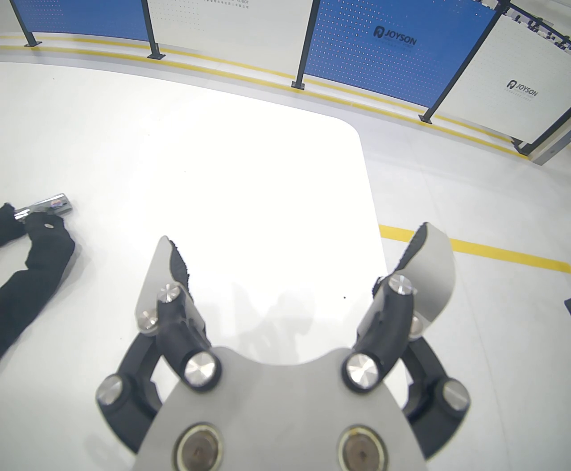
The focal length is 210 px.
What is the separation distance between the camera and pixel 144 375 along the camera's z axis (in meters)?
0.072

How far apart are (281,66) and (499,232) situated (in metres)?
2.253

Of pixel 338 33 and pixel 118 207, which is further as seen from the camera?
pixel 338 33

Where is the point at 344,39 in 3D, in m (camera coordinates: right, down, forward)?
(0.495, -1.590, 1.741)

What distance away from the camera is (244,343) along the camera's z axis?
187 millimetres

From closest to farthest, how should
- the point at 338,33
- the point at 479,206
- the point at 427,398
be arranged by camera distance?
the point at 427,398 < the point at 479,206 < the point at 338,33

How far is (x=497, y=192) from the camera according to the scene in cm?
165.2

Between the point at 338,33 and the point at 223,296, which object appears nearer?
the point at 223,296

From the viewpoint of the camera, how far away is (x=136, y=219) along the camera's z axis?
0.231 m

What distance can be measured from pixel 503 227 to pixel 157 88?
6.755 feet

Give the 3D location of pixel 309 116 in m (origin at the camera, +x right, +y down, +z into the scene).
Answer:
(0.045, -0.213, 0.412)

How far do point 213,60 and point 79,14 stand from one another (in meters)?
1.373

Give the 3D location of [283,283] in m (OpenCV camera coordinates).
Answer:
(-0.002, 0.060, 0.222)

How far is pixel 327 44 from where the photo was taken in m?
1.804

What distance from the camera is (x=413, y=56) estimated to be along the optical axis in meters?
1.756

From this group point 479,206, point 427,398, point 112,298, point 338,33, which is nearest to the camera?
point 427,398

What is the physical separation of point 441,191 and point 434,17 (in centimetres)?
133.6

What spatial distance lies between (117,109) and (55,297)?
0.989ft

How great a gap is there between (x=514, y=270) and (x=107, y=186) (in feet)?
6.295

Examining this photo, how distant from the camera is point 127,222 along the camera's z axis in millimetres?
227

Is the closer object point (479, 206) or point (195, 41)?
point (479, 206)

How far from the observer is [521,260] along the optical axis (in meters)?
1.286

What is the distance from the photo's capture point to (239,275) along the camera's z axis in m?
0.219
